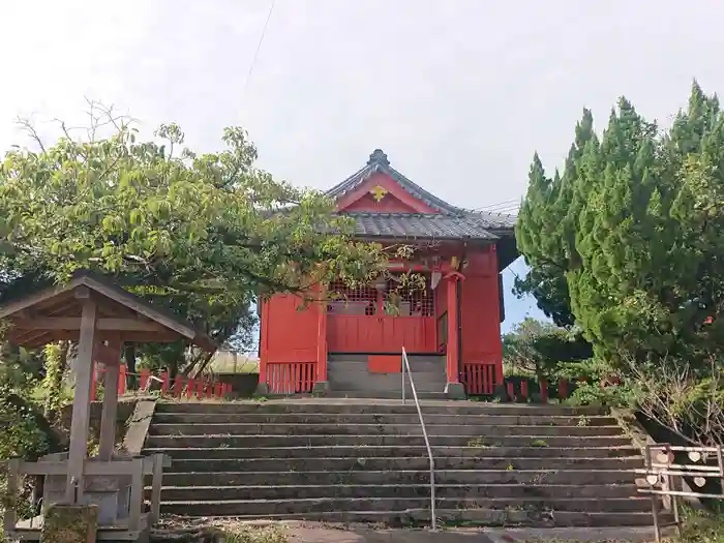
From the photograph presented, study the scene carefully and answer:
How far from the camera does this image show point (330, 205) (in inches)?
309

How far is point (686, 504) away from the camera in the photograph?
29.1 ft

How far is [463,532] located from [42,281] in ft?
18.3

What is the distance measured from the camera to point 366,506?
873 centimetres

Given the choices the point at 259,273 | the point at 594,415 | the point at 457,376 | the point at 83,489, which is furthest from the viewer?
the point at 457,376

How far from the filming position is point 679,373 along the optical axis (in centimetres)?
1009

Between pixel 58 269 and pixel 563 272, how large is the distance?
11.1m

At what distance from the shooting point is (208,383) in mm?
13930

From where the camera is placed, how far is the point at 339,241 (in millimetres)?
7848

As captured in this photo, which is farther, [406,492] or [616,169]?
[616,169]

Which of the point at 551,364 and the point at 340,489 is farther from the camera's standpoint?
the point at 551,364

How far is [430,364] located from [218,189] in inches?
372

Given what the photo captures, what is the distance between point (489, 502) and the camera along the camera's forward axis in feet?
29.3

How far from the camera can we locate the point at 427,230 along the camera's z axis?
15289 mm

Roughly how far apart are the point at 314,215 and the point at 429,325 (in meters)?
9.05

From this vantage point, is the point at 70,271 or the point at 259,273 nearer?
the point at 70,271

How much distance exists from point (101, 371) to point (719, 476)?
1168cm

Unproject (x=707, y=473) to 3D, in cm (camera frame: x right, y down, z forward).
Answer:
(383, 223, 730)

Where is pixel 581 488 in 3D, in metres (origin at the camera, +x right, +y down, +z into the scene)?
(3.09, 3.05, 9.28)

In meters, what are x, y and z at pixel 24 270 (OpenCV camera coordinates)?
(-3.38, -0.01, 6.61)

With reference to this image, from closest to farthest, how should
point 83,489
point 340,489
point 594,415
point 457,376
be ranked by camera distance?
point 83,489
point 340,489
point 594,415
point 457,376

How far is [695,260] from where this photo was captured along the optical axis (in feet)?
34.4

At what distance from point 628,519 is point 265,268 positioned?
19.1 feet
